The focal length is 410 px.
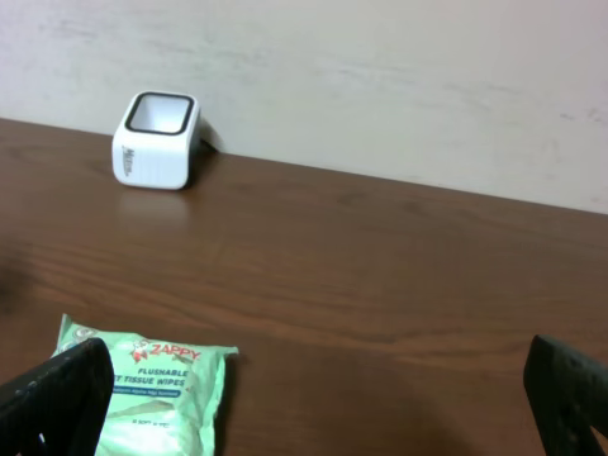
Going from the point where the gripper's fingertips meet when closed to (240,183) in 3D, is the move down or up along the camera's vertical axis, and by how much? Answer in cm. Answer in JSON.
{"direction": "up", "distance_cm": 9.3}

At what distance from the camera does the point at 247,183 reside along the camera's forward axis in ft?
1.78

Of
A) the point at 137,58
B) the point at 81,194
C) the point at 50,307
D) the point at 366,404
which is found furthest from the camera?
the point at 137,58

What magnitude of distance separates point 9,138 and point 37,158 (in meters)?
0.09

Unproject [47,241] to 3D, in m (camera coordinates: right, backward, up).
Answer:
(-0.242, -0.390, -0.013)

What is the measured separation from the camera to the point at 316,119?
579mm

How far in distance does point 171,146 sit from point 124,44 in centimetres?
20.0

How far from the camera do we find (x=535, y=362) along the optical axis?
0.09m

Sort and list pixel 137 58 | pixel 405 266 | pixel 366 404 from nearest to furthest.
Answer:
pixel 366 404
pixel 405 266
pixel 137 58

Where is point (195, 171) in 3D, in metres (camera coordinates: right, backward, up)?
(-0.145, -0.557, 0.076)

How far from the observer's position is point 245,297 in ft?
1.16

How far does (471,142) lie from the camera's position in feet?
1.87

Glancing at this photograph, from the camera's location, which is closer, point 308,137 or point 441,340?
point 441,340

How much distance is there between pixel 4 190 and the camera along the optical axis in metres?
0.46

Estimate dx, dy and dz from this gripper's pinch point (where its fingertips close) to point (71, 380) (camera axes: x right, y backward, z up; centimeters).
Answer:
(-4.7, 1.5, 0.5)

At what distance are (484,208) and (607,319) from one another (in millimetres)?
217

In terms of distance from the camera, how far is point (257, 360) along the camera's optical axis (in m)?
0.30

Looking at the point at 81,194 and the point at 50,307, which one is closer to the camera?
the point at 50,307

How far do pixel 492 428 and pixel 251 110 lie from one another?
1.570 feet

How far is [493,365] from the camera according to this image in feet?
1.03

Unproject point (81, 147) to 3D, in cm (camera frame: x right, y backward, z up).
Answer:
(-30.9, -57.5, 11.2)

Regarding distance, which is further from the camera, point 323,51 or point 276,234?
point 323,51

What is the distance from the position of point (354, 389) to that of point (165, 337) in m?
0.14

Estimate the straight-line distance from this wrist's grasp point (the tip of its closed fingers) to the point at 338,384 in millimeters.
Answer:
207

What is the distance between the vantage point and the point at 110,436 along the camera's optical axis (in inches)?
8.59

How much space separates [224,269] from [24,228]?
204 millimetres

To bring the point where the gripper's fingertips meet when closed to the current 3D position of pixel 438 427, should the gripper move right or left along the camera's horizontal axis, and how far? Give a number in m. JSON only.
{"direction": "right", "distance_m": 0.086}
